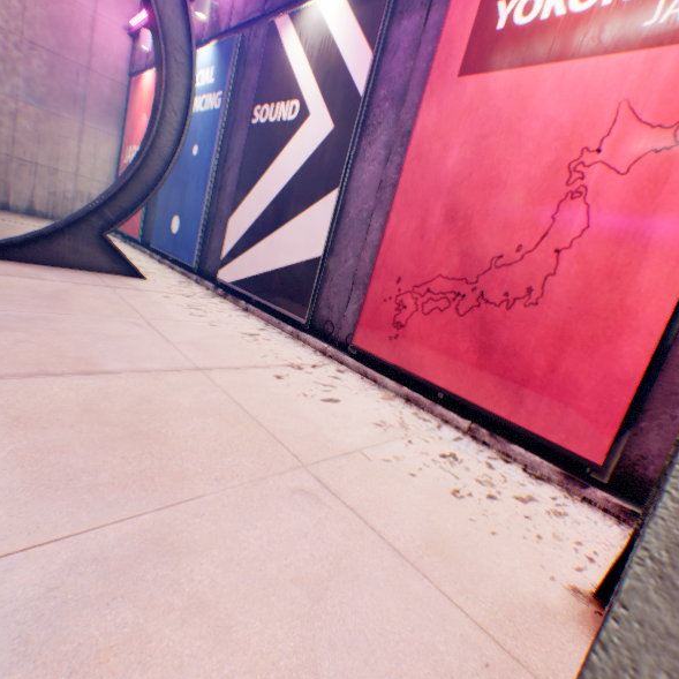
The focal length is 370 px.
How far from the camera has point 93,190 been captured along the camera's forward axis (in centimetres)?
1147

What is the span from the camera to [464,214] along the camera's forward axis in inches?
140

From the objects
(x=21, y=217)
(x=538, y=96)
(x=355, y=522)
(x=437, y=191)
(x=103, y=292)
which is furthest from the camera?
(x=21, y=217)

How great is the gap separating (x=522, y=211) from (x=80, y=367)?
3787mm

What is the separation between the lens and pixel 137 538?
4.86 feet

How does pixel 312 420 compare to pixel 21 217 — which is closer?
pixel 312 420

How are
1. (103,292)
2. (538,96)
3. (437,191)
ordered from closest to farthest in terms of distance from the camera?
(538,96) → (437,191) → (103,292)

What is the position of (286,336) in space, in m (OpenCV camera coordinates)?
(-0.76, -0.06, 5.23)

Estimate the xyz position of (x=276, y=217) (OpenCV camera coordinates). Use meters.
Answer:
(-0.98, -1.89, 5.61)

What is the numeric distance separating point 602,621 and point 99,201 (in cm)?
688

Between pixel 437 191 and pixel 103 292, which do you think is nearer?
pixel 437 191

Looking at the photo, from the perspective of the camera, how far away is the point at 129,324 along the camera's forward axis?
3898 mm

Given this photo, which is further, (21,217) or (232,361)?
(21,217)

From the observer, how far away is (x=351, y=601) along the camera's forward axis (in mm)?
1494

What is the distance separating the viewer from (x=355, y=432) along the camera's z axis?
2.92m

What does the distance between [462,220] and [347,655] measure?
3.40 meters

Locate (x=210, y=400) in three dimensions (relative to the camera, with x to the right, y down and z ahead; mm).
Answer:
(-976, 456, 2765)

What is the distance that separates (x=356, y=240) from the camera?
4681mm

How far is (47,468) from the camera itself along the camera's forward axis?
66.7 inches

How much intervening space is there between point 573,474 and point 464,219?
238 cm

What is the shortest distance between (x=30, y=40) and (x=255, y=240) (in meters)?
9.93

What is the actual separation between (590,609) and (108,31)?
15591 millimetres

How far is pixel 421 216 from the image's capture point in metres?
3.88
